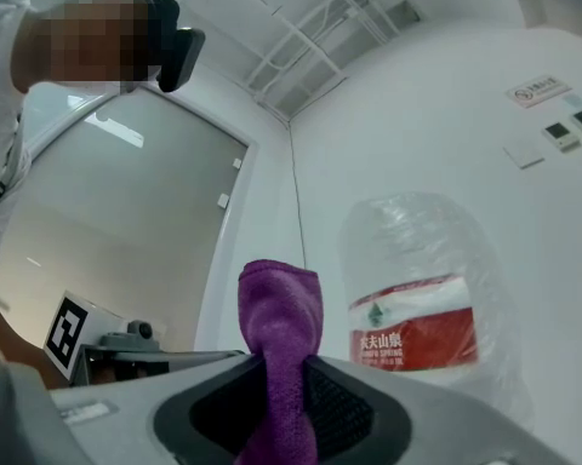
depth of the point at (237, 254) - 787 millimeters
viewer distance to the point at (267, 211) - 1048 millimeters
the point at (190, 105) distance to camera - 1038 millimeters
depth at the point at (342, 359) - 427 millimeters
